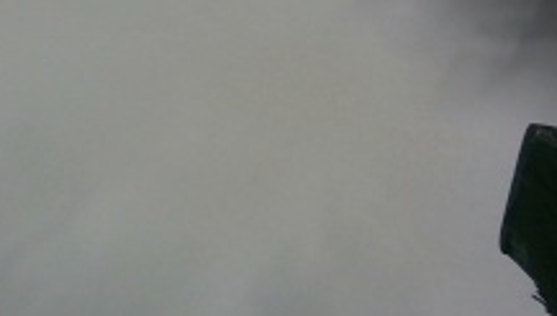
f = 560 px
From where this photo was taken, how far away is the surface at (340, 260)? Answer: 9.1 in.
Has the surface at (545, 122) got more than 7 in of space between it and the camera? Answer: Yes.
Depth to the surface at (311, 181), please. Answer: 10.0 in.
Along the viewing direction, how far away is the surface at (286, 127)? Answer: 10.8 in.
